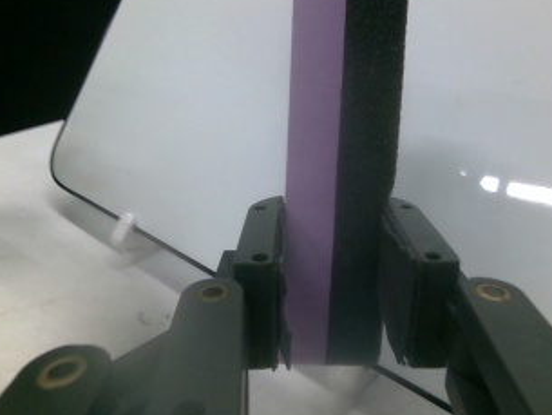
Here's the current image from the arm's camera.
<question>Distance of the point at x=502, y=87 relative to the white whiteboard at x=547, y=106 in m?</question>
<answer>0.020 metres</answer>
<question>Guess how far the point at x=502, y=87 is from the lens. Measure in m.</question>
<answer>0.167 metres</answer>
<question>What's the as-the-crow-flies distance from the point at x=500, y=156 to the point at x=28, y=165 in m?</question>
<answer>0.424 metres</answer>
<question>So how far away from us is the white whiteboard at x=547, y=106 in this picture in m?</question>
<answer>0.156 metres</answer>
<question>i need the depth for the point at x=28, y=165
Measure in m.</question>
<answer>0.408 metres</answer>
